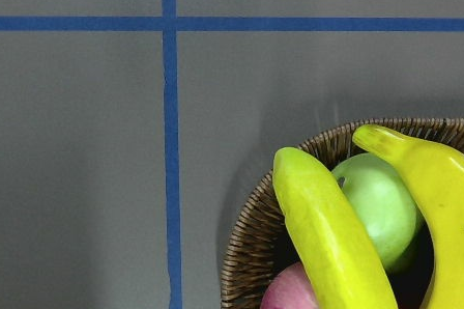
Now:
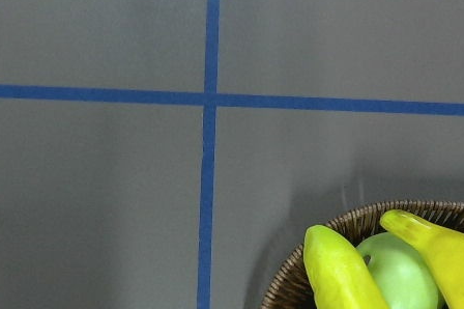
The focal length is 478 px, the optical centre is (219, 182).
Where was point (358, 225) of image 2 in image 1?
[332, 148]
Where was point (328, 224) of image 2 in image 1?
[299, 147]
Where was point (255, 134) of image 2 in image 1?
[220, 59]
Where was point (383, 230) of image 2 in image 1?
[358, 150]
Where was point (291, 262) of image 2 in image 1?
[261, 189]
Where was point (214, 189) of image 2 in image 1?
[180, 119]
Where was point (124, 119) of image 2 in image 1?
[78, 49]
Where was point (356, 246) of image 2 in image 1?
[331, 169]
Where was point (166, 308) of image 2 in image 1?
[135, 247]
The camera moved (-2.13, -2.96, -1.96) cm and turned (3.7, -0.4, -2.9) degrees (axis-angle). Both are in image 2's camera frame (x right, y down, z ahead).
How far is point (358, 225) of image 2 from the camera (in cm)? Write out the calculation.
In image 1: (332, 148)
Lens distortion: small
Without the rotation = (332, 148) rotated by (-3.7, 0.4, 2.9) degrees = (336, 185)
Disparity in y = 185 − 225 = -40 px
Pixels from centre = 185 − 182 = 3 px
Depth = (focal length × move down − pixels from centre × move ahead) ÷ disparity = (478 × (-2.96) − 3 × (-1.96)) ÷ (-40) = (-1414.88 − (-5.88)) ÷ (-40) = -1409 ÷ (-40) = 35.2 cm
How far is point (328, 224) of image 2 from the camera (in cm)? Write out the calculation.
In image 1: (299, 147)
Lens distortion: small
Without the rotation = (299, 147) rotated by (-3.7, 0.4, 2.9) degrees = (303, 182)
Disparity in y = 182 − 224 = -42 px
Pixels from centre = 182 − 182 = 0 px
Depth = (focal length × move down − pixels from centre × move ahead) ÷ disparity = (478 × (-2.96) − 0 × (-1.96)) ÷ (-42) = (-1414.88 − 0) ÷ (-42) = -1414.88 ÷ (-42) = 33.7 cm
